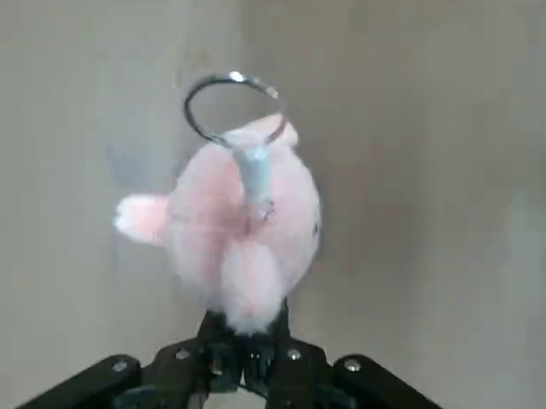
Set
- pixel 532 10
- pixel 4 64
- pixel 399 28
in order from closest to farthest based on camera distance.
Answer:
1. pixel 4 64
2. pixel 399 28
3. pixel 532 10

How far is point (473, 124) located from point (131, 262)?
0.350 metres

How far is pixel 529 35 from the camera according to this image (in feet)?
1.149

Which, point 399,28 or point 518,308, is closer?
point 399,28

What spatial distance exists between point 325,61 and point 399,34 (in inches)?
3.08

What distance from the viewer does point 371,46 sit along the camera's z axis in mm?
322

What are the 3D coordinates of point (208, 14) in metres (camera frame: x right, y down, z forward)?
(-0.055, -0.163, 0.295)

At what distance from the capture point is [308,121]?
0.315m

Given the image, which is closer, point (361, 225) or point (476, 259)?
point (361, 225)

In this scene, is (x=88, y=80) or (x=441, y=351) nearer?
(x=88, y=80)

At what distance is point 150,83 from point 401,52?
0.232m

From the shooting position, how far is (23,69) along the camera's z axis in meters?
0.272

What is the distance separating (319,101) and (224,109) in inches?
3.40

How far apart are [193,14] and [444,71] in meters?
0.241

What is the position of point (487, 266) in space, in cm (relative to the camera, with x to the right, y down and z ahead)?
(22.3, 6.5, 35.7)

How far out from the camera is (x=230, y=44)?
299 mm

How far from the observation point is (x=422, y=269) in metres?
0.344

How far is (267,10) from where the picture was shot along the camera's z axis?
0.303 m

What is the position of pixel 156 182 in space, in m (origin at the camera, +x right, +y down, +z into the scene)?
(-0.099, -0.019, 0.295)

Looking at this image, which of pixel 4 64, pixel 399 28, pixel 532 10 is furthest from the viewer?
pixel 532 10

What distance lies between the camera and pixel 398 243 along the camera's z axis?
1.107 feet

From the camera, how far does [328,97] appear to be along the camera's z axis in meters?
0.317

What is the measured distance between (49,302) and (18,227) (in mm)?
67
